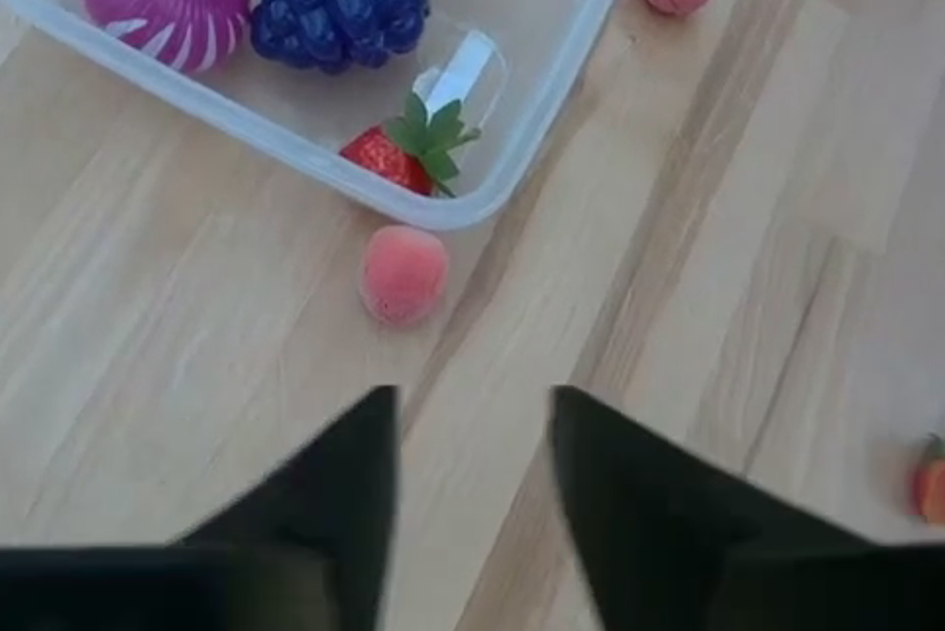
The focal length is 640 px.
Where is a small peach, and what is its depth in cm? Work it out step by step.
Pixel: (407, 274)
Opposite edges: (362, 277), (446, 277)
Apparent size = 446 − 362 = 84 px
Physical size ≈ 2.7 cm
Depth = focal length × physical size / apparent size = 640 × 2.7 / 84 = 20.6 cm
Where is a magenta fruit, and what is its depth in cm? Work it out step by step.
Pixel: (166, 2)
Opposite edges: (89, 11), (250, 11)
Apparent size = 250 − 89 = 161 px
Physical size ≈ 5.0 cm
Depth = focal length × physical size / apparent size = 640 × 5.0 / 161 = 19.9 cm
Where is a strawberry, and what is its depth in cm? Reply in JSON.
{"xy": [401, 152], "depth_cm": 20.4}
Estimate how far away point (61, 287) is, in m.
0.214
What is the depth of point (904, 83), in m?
0.267
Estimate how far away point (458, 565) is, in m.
0.208
